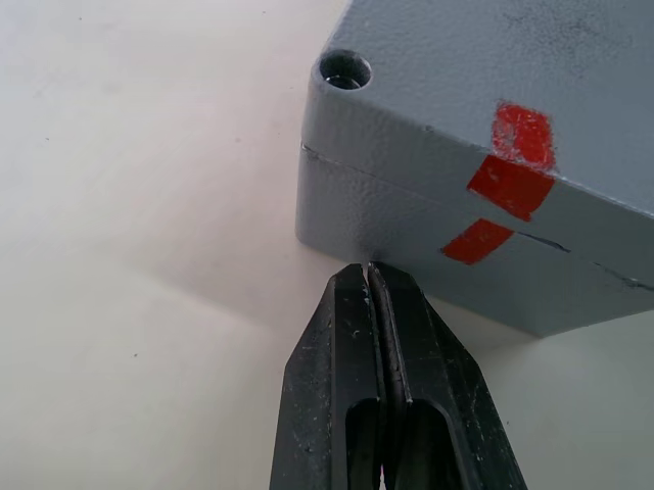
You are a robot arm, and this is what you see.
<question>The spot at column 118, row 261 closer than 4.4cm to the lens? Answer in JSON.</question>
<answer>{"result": false}</answer>
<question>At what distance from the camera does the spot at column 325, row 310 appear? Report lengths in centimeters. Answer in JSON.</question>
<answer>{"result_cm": 7.5}</answer>
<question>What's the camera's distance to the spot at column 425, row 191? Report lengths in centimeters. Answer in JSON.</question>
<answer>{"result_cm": 6.7}</answer>
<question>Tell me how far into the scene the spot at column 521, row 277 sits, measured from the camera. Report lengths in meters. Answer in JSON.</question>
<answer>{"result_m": 0.081}</answer>
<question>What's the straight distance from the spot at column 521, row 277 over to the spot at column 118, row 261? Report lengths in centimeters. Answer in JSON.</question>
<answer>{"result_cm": 9.6}</answer>
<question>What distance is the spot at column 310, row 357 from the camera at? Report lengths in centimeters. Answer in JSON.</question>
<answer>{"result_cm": 6.6}</answer>
